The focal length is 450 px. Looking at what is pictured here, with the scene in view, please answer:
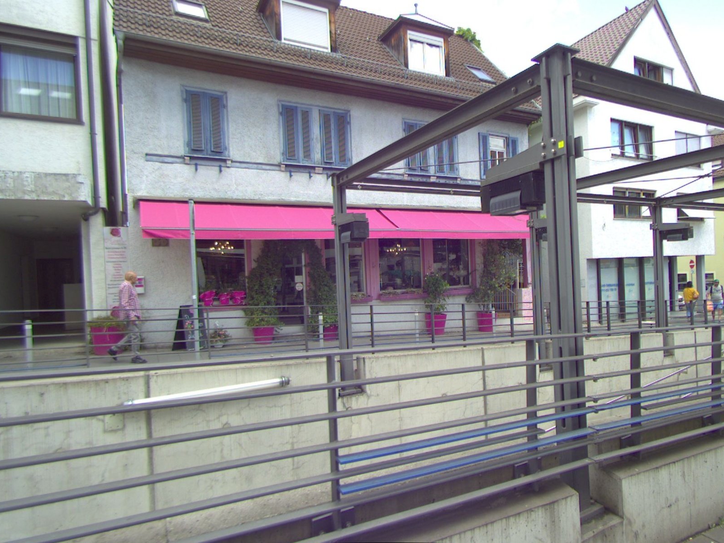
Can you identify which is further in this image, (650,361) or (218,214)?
(218,214)

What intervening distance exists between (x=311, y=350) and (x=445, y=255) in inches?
317

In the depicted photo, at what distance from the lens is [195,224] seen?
9.68m

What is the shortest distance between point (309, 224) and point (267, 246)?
142 cm

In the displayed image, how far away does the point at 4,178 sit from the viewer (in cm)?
866

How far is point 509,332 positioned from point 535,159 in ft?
14.0

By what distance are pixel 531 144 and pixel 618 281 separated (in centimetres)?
1843

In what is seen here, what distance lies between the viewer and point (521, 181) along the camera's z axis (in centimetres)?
231

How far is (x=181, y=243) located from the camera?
1086 cm

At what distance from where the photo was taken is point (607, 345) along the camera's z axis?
263 inches

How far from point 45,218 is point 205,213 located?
4990 mm

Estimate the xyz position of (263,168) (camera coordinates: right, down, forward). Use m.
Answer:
(-2.52, -2.56, 11.68)

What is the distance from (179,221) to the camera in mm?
9613

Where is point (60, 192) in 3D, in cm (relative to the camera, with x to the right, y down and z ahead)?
(-577, -146, 898)

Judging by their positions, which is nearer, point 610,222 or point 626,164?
point 626,164

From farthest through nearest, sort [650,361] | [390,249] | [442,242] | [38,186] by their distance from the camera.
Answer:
[442,242] > [390,249] > [38,186] > [650,361]

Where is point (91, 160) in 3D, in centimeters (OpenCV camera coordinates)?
(-580, -230, 1001)

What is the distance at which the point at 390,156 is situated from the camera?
12.4 ft

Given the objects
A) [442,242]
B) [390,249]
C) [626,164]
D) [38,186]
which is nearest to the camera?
[626,164]

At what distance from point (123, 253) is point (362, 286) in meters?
6.00

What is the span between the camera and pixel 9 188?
8.70 m

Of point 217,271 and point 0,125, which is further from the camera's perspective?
point 217,271

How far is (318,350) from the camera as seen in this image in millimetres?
9515
